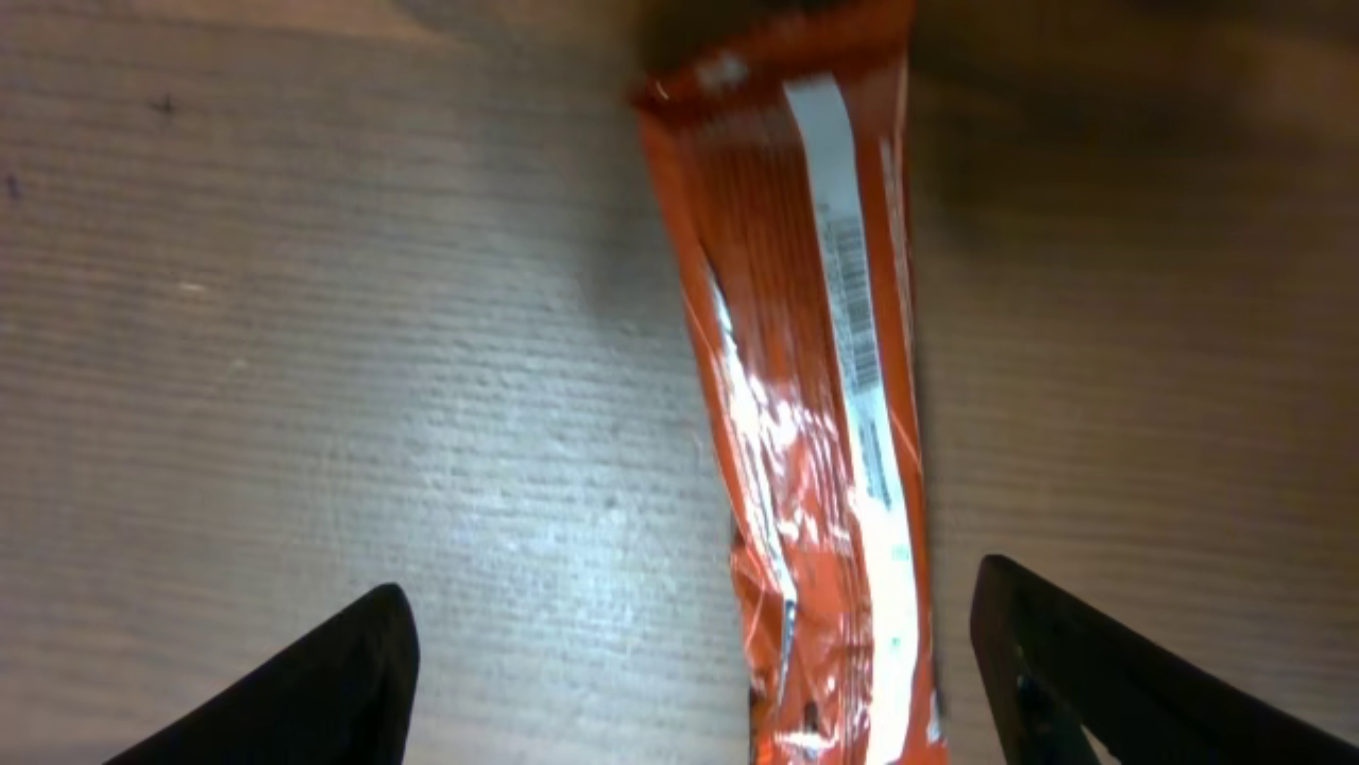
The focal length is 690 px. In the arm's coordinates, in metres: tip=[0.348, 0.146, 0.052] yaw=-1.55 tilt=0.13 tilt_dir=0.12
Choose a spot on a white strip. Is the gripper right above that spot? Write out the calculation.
White strip: pixel (814, 94)
Going straight down, the gripper lands at: (678, 456)
Error right in the picture ~ 0.020 m
Error up in the picture ~ 0.072 m
Picture right, in the arm's axes = (cos(yaw), sin(yaw)) = (cos(-1.55), sin(-1.55)) = (0.021, -1.000)
Picture up, in the arm's axes = (-sin(yaw), cos(yaw)) = (1.000, 0.021)
Move = error right * picture right + error up * picture up = 0.020 * (0.021, -1.000) + 0.072 * (1.000, 0.021) = (0.072, -0.018) m
Goal = tip + move = (0.348, 0.146) + (0.072, -0.018) = (0.420, 0.128) m
Distance to move = sqrt(0.072**2 + (-0.018)**2) = 0.074 m
Lined up (within 0.02 m)? 0.074 >= 0.02, so no
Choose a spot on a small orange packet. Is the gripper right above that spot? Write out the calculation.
Small orange packet: pixel (833, 508)
Going straight down, the gripper lands at: (678, 456)
Error right in the picture ~ 0.028 m
Error up in the picture ~ 0.004 m
Picture right, in the arm's axes = (cos(yaw), sin(yaw)) = (cos(-1.55), sin(-1.55)) = (0.021, -1.000)
Picture up, in the arm's axes = (-sin(yaw), cos(yaw)) = (1.000, 0.021)
Move = error right * picture right + error up * picture up = 0.028 * (0.021, -1.000) + 0.004 * (1.000, 0.021) = (0.005, -0.028) m
Goal = tip + move = (0.348, 0.146) + (0.005, -0.028) = (0.353, 0.118) m
Distance to move = sqrt(0.005**2 + (-0.028)**2) = 0.028 m
Lined up (within 0.02 m)? 0.028 >= 0.02, so no
